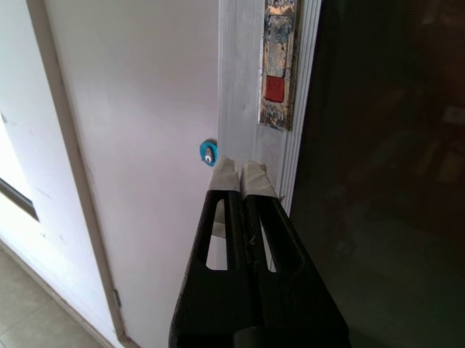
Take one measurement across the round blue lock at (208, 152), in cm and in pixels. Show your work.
Physical span ≈ 4.5 cm
Edge pixels: (207, 139), (210, 165)
Span in the image = sqrt((210 - 207)^2 + (165 - 139)^2) = 26 px
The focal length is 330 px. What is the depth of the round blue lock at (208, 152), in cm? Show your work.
Distance from the camera = focal length * physical span / span in the image = 330 * 4.5 / 26 = 57.1 cm
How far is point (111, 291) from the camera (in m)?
1.23
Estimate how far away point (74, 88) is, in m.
0.79
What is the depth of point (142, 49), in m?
0.58
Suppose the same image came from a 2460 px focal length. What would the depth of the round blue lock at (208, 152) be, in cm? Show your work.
Distance from the camera = focal length * physical span / span in the image = 2460 * 4.5 / 26 = 425.8 cm
